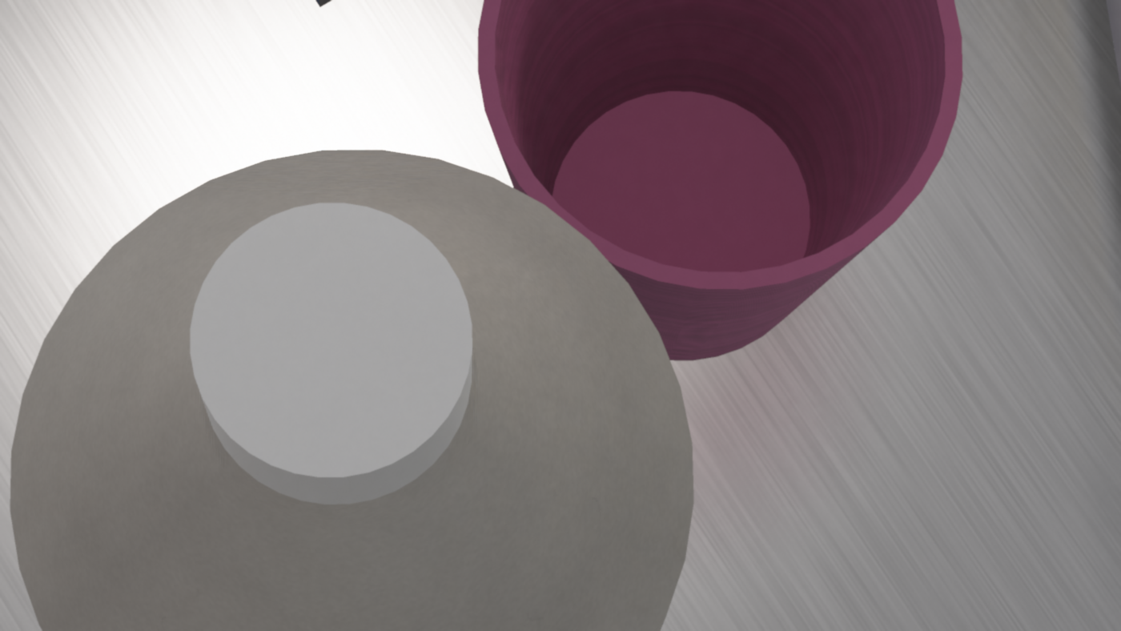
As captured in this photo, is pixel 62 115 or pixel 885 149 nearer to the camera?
pixel 885 149

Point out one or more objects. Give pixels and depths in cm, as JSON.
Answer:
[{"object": "bottle", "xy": [352, 416], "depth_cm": 35.8}]

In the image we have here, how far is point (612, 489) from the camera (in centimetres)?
41.6

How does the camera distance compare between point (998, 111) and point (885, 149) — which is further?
point (998, 111)

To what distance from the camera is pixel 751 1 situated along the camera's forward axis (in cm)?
64.5

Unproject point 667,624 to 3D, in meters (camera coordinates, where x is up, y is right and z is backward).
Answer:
(-0.061, 0.021, -0.668)

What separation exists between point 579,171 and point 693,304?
99 millimetres

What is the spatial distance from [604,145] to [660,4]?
0.150ft

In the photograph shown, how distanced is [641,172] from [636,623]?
26.6 cm

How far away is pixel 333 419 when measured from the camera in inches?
14.11

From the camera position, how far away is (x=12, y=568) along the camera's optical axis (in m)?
0.666

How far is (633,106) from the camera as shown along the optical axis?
0.688 meters

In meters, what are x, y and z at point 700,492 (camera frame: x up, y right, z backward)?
(-0.035, 0.028, -0.674)

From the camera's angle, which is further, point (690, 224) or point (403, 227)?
point (690, 224)

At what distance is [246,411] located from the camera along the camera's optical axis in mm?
358

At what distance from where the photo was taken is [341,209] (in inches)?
14.32

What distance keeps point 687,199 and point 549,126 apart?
3.9 centimetres

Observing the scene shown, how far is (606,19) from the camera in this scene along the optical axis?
64.6 cm
